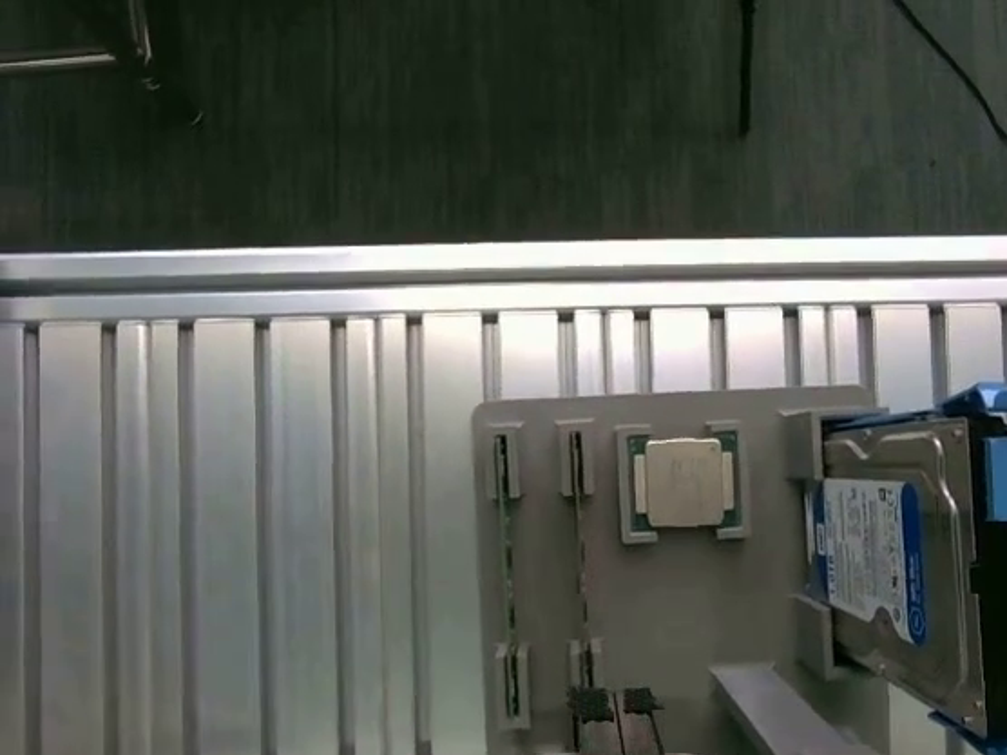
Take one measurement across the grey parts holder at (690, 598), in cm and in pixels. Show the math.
True span ≈ 16.6 cm
Opposite edges: (483, 595), (805, 579)
Span in the image = √((805 − 483)² + (595 − 579)²) = 322 px
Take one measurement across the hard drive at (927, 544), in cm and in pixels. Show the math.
True span ≈ 10.2 cm
Opposite edges: (927, 414), (929, 705)
Span in the image = √((929 − 927)² + (705 − 414)²) = 291 px
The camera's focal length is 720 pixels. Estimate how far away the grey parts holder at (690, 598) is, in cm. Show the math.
Distance = focal length × true span ÷ span in the image = 720 × 16.6 ÷ 322 = 37.1 cm
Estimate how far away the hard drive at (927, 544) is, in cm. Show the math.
Distance = focal length × true span ÷ span in the image = 720 × 10.2 ÷ 291 = 25.2 cm
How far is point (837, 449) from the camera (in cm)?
32.0
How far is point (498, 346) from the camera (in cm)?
37.7
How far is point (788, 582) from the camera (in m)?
0.367
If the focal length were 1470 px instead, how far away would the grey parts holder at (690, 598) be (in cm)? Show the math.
Distance = focal length × true span ÷ span in the image = 1470 × 16.6 ÷ 322 = 75.8 cm
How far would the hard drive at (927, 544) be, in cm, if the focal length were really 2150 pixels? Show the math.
Distance = focal length × true span ÷ span in the image = 2150 × 10.2 ÷ 291 = 75.4 cm
